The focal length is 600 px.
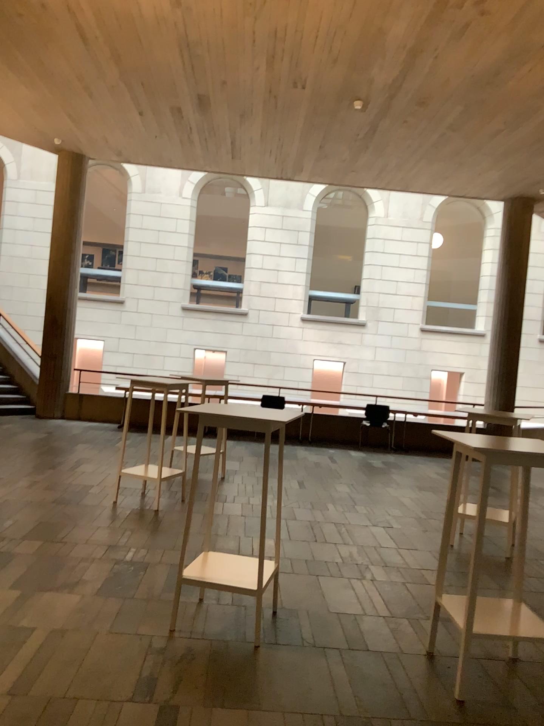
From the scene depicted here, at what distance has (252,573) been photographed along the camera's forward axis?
3344mm

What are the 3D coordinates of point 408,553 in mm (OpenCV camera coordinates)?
(1058, 1507, 4730)

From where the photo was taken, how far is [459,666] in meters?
2.69

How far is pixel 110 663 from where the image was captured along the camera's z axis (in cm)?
278

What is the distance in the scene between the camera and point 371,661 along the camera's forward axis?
303cm

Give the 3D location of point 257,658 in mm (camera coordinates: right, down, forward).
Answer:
(-75, 1458, 2959)

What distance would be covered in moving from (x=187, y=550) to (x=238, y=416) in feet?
5.34

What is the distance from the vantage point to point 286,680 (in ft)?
9.15

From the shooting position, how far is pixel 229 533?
4859 millimetres

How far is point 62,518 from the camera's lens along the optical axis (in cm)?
478

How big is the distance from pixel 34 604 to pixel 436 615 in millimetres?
2213

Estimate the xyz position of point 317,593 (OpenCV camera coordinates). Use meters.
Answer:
(0.28, 1.47, 3.84)

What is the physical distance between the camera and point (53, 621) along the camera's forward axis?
10.3ft

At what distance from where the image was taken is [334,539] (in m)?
4.93
